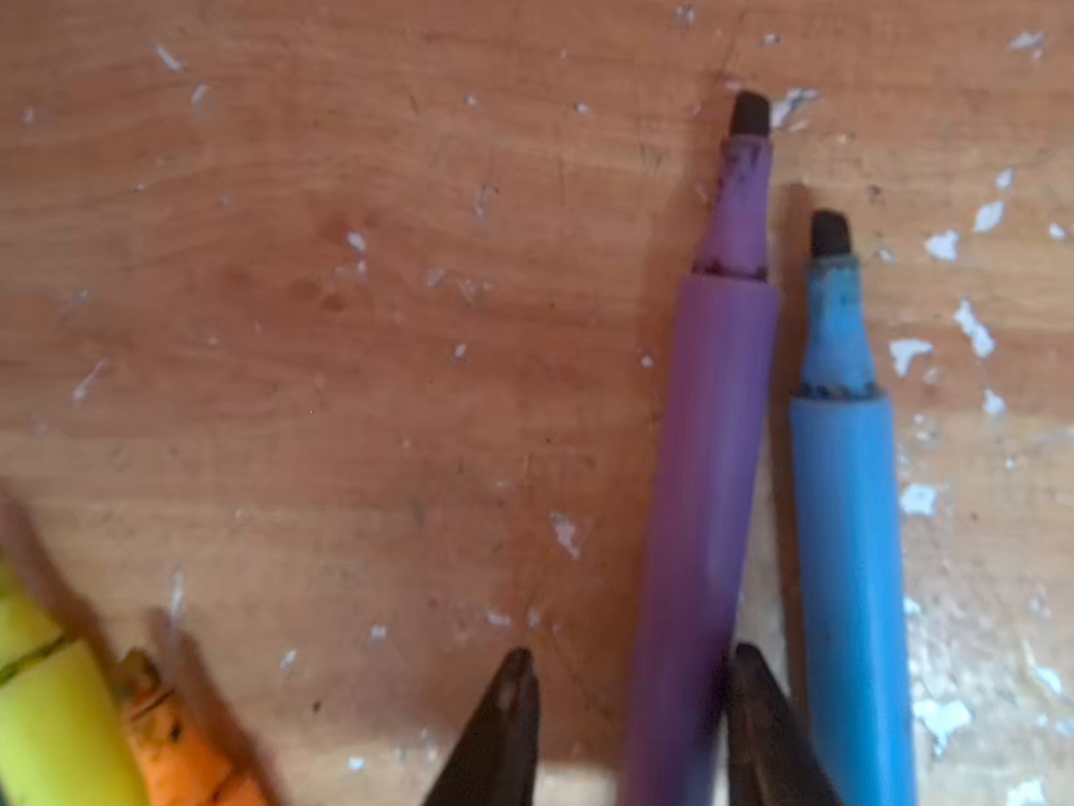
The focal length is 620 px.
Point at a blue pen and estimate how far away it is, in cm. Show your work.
Position in the image: (851, 561)
Opposite edges: (799, 560), (902, 554)
Span in the image = sqrt((902 - 799)^2 + (560 - 554)^2) = 103 px
Actual span: about 1.5 cm
Distance from the camera = focal length * actual span / span in the image = 620 * 1.5 / 103 = 9.0 cm
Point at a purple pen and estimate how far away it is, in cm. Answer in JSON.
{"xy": [708, 465], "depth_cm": 9.2}
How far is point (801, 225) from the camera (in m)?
0.101
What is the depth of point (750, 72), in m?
0.100
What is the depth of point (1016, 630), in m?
0.104
